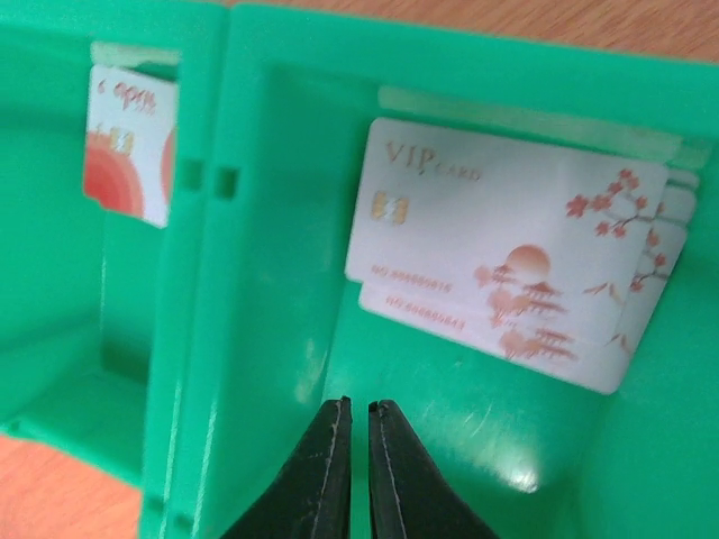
Measured from the camera, the white-and-red card seen at (130, 140) is 17.1 cm away.
In the real scene, pixel (39, 310) and the white-and-red card seen at (130, 140) are separated by 8.2 cm, point to point.
Measured from the camera, pixel (39, 310) sits behind pixel (192, 384) by 8.0 cm.
Taking pixel (700, 93) as the reference, pixel (402, 154) is farther away by 7.4 cm.
In camera coordinates, pixel (676, 213) has a depth of 11.8 cm.
The 3D distance between pixel (700, 93) and pixel (373, 180) comes to 9.1 cm.
From the look of it, pixel (373, 180) is 14.4 cm from the camera.
From the lens, pixel (500, 190) is about 13.2 cm away.
